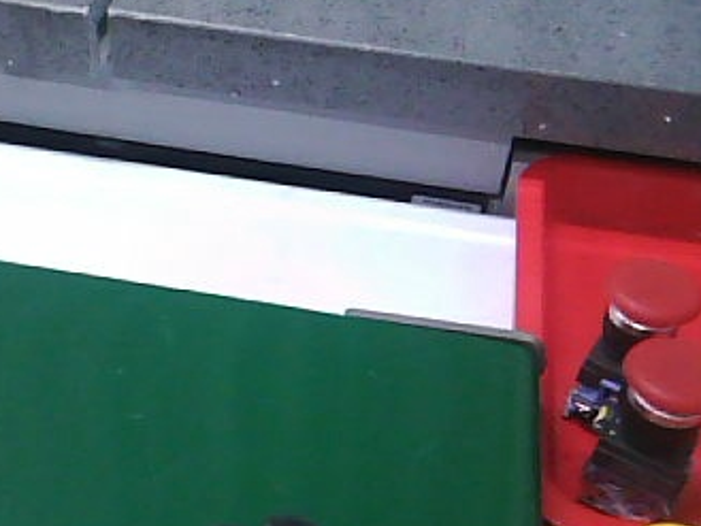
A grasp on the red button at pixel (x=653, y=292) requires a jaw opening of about 3.5 cm.
